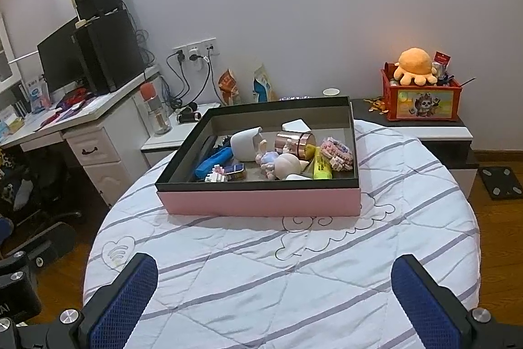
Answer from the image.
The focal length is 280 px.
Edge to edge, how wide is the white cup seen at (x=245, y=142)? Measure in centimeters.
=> 4.7 cm
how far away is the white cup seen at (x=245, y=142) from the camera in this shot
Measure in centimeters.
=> 44.7 cm
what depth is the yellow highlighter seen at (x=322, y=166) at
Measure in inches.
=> 15.9 in
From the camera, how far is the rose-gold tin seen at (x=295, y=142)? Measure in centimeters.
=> 41.5 cm
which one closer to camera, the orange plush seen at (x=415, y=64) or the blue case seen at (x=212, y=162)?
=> the blue case
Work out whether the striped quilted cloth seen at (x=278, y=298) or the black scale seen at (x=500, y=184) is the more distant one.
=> the black scale
